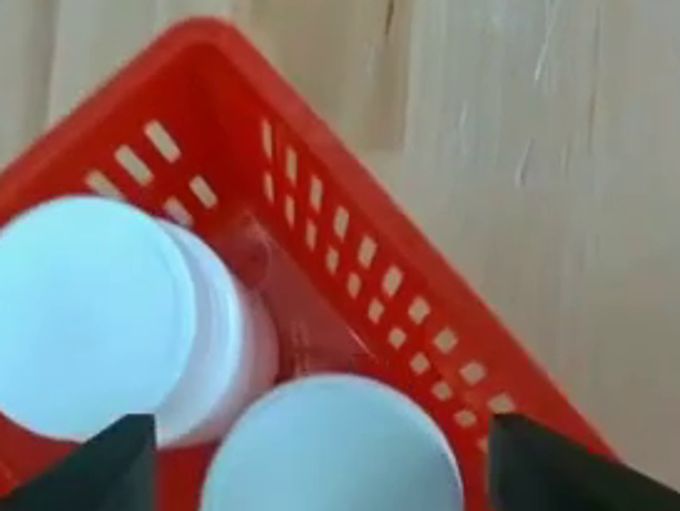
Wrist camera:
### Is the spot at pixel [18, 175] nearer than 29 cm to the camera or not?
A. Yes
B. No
A

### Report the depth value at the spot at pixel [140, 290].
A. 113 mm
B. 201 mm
A

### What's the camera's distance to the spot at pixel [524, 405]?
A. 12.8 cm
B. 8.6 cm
A

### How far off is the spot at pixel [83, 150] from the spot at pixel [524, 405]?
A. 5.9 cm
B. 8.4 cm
B

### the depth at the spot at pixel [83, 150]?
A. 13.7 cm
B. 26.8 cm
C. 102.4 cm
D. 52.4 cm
A

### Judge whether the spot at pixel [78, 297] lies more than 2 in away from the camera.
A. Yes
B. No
A

